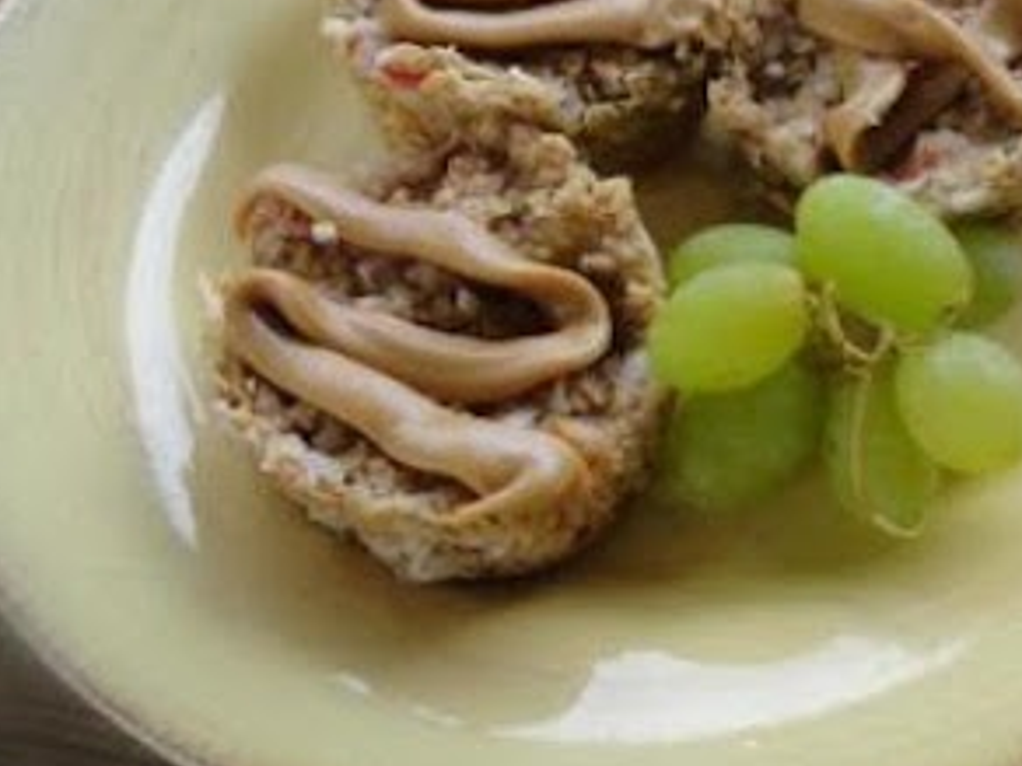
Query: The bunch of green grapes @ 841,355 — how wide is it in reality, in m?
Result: My estimate is 0.052 m.
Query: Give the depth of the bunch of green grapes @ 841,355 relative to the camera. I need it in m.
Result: About 0.523 m from the camera.
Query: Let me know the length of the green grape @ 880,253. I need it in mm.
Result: 27 mm, roughly.
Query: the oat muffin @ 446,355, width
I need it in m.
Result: Somewhere near 0.065 m.
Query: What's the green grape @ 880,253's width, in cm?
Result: 1.8 cm
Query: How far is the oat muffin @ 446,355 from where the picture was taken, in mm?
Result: I'd say 511 mm.
